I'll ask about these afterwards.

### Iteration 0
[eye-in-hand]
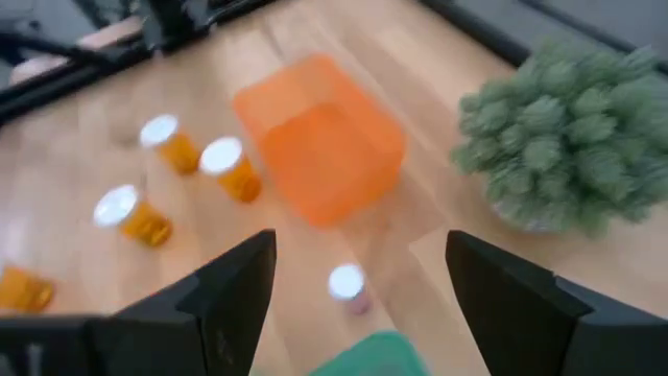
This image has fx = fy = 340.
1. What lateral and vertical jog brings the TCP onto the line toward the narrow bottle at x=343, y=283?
0.3 cm left and 10.2 cm down, then it's aligned.

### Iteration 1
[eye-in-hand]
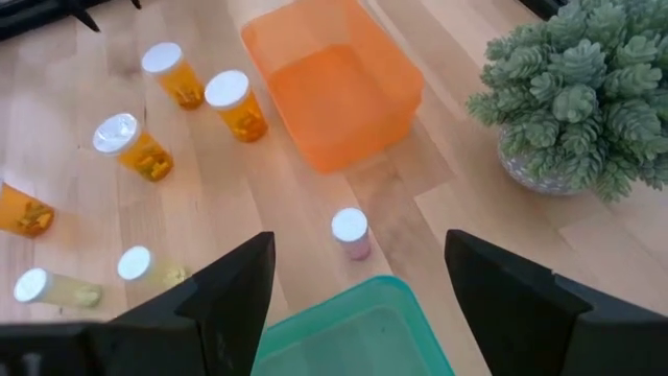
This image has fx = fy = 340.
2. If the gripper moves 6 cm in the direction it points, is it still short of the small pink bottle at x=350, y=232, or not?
Yes.

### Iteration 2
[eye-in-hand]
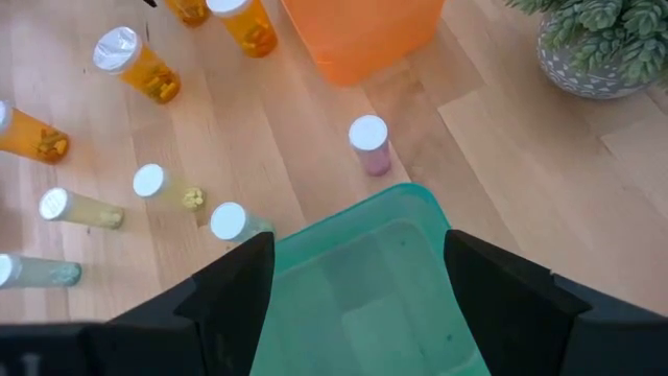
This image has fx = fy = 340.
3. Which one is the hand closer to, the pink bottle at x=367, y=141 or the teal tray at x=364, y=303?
The closer one is the pink bottle.

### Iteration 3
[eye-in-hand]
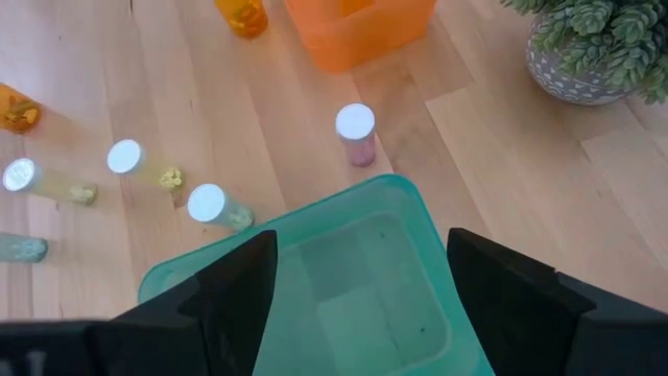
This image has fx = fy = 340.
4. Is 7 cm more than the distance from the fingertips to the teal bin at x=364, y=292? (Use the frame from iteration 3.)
No.
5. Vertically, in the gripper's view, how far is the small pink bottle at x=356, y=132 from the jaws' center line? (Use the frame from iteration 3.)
Go 1.1 cm up.
